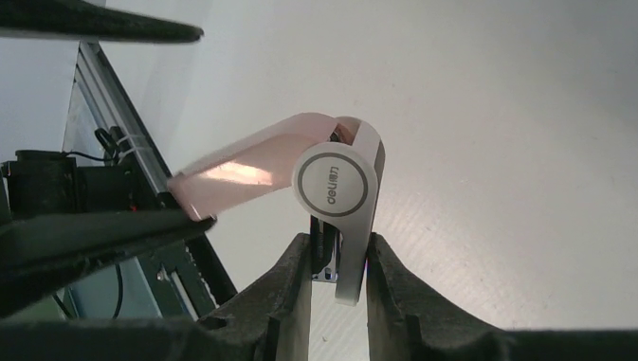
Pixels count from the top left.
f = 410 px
Prompt: Which of point (304, 10) and point (561, 126) is the camera farther from?
Response: point (304, 10)

Prompt: Tell me the distance from the camera to point (71, 0).
Response: 116 mm

Prompt: If I'm looking through this camera, how far away is point (320, 144)?
Response: 115 mm

Prompt: Depth comparison between point (534, 260) and point (55, 198): which is farther?
Response: point (55, 198)

Prompt: What's the range from the camera to point (181, 304)?
Response: 487 mm

